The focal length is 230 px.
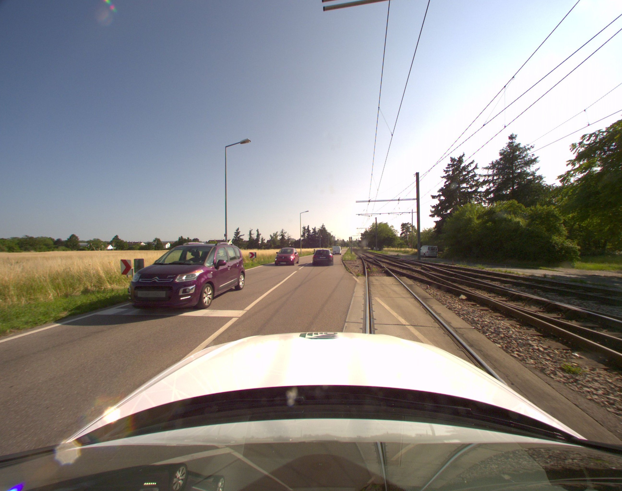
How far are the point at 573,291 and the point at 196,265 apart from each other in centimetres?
1301

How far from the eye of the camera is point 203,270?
20.4 ft

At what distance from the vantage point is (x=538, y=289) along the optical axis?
350 inches

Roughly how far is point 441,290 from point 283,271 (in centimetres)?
891

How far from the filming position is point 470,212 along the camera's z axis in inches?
1086

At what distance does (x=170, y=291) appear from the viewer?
582 centimetres

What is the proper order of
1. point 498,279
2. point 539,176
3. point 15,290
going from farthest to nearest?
1. point 539,176
2. point 498,279
3. point 15,290

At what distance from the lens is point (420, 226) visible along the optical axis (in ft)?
93.8

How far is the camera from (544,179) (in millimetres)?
39476

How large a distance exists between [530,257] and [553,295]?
1653 cm

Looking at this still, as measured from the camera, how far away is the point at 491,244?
24385 millimetres

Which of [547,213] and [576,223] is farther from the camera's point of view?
[547,213]

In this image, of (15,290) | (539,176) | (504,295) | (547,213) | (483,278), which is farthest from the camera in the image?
(539,176)

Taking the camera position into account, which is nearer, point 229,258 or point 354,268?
point 229,258

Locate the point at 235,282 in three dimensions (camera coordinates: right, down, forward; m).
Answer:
(-2.64, 1.24, 7.72)

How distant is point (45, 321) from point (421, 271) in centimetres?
1590

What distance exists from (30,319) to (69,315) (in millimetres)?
536

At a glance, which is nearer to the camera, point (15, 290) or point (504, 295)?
point (15, 290)

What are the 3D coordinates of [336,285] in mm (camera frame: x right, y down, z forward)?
(817, 1605, 9141)

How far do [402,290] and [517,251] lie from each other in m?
20.4

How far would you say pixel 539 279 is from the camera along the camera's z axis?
1056cm

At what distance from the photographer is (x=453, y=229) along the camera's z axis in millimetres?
29588

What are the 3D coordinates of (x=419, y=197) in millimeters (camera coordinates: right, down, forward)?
(12865, -5641, 28700)
